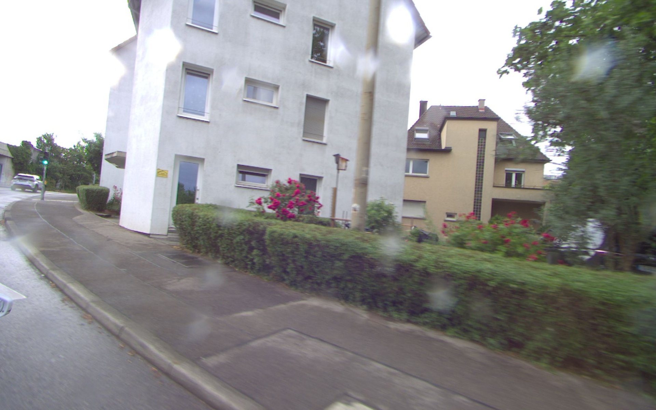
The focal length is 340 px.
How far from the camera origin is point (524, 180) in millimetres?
25235

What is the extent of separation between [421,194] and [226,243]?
20061mm

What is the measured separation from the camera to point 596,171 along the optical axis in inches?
199

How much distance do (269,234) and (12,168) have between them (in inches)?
2673

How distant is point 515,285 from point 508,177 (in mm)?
29382

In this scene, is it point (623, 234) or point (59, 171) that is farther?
point (59, 171)

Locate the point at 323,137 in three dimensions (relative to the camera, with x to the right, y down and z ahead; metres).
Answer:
(-0.22, -2.69, 12.30)

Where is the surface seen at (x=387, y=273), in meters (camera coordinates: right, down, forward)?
(0.79, 0.78, 4.63)

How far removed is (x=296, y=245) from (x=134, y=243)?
17.6 feet

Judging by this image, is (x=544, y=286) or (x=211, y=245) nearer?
(x=544, y=286)

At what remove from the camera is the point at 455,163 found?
24.5 meters

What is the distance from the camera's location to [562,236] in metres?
5.57

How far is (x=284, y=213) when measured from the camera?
288 inches

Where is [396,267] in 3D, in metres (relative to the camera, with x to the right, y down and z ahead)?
(0.93, 0.71, 4.67)

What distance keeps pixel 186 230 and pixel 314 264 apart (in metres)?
4.43

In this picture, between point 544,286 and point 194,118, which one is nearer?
point 544,286

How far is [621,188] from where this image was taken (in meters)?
4.63

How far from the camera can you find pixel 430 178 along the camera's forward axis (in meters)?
24.8

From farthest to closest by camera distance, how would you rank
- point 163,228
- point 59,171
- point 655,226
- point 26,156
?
point 59,171
point 26,156
point 163,228
point 655,226

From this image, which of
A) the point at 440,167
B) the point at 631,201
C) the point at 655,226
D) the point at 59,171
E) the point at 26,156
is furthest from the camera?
the point at 59,171

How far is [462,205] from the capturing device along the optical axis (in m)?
24.2

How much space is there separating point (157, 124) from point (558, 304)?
10.7 meters

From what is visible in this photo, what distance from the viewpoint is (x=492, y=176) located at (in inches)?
943
